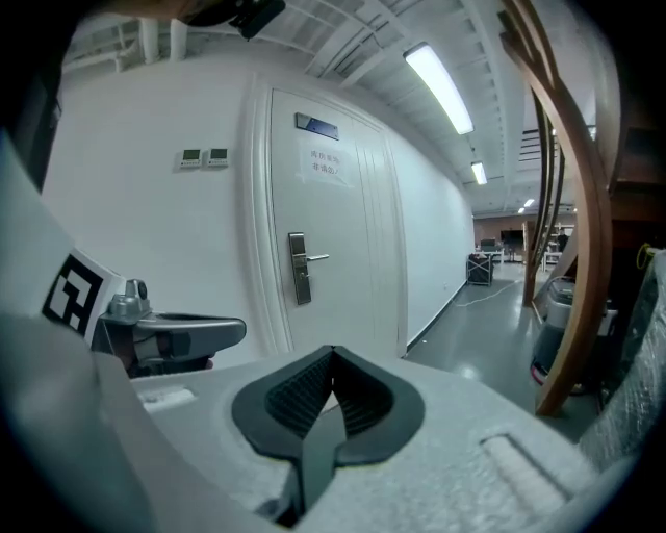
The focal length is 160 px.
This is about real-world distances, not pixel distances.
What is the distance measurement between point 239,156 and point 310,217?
40.5cm

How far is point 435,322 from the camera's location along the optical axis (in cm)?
167.4

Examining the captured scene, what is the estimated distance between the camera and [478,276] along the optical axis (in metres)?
2.523

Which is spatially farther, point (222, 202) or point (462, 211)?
point (462, 211)

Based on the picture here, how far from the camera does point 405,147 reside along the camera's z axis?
1.244m

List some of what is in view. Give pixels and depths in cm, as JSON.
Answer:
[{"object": "lock plate", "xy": [301, 269], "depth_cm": 69.2}]

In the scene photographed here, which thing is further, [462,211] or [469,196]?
[469,196]

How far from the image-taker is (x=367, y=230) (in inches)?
36.68

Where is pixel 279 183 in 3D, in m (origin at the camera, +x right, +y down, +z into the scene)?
(-0.238, -0.363, 0.622)

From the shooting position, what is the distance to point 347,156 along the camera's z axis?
2.718ft

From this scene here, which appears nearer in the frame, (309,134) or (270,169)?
(270,169)

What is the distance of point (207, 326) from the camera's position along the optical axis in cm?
11.6

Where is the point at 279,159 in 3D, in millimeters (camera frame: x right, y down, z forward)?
(-246, -483, 611)

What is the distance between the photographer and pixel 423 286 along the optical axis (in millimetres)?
1428

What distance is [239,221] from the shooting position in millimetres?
538

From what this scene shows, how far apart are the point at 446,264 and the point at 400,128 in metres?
1.748

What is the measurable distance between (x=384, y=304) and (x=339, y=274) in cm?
45.5

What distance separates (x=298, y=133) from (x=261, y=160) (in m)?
0.273
